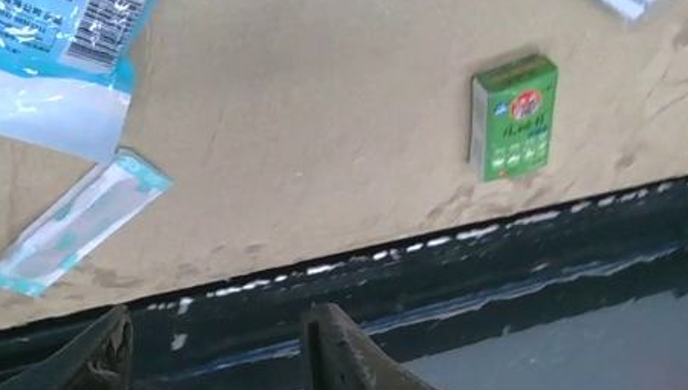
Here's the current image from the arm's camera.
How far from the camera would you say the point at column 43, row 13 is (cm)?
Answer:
19.3 cm
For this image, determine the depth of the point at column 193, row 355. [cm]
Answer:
36.4 cm
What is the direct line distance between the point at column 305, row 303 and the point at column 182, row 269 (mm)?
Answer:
80 mm
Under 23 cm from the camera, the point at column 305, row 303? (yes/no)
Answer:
no
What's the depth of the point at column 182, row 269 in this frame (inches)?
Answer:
12.7 in
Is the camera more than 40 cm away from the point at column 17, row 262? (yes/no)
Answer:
no
